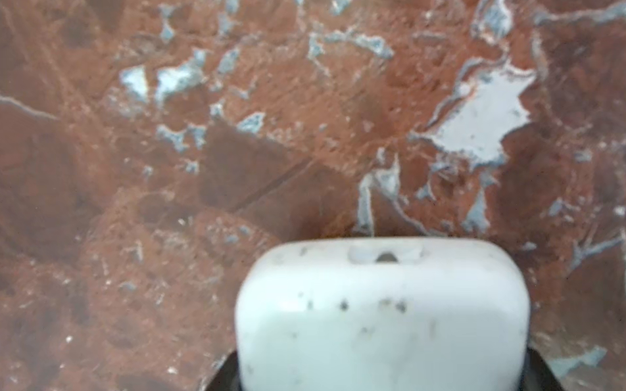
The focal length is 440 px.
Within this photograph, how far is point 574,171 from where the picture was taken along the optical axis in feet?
0.258

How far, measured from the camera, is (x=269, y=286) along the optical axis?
0.081 meters

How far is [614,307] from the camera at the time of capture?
8.7cm

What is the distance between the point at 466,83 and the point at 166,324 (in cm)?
9.0

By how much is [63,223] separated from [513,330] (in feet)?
0.334

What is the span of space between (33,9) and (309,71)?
2.31 inches

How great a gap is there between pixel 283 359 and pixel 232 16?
6.0 centimetres

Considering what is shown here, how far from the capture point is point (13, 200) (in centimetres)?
11.9

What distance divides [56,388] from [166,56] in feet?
0.305

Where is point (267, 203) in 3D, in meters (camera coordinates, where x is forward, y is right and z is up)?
(0.100, -0.009, -0.001)

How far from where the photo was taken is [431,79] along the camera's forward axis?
0.080 meters

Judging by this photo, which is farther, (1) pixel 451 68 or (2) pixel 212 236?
(2) pixel 212 236

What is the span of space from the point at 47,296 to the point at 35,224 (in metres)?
0.018

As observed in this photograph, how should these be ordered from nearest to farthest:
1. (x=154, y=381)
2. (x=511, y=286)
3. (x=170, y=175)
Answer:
(x=511, y=286) → (x=170, y=175) → (x=154, y=381)

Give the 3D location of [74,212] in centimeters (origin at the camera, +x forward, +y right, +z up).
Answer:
(11.5, -5.3, -0.2)

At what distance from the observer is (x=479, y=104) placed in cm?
7.9

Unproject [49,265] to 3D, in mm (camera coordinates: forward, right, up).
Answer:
(123, -61, -14)

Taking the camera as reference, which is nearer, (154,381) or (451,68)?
(451,68)

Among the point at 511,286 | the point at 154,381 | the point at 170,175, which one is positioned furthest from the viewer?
the point at 154,381

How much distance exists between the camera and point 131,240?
0.114m

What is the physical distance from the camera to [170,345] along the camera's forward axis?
12.3 cm

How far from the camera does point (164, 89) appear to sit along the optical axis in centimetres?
9.6
